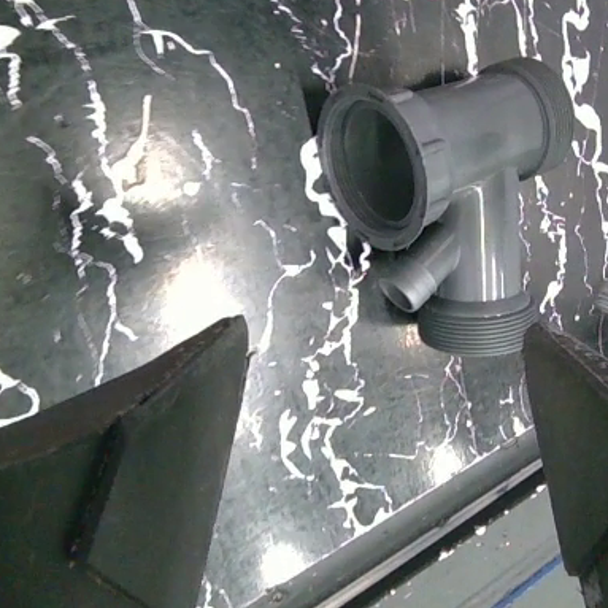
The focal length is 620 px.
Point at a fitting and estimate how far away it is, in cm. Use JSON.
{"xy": [426, 167], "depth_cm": 23.0}
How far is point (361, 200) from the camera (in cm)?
27.8
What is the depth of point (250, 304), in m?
0.27
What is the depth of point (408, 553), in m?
0.35
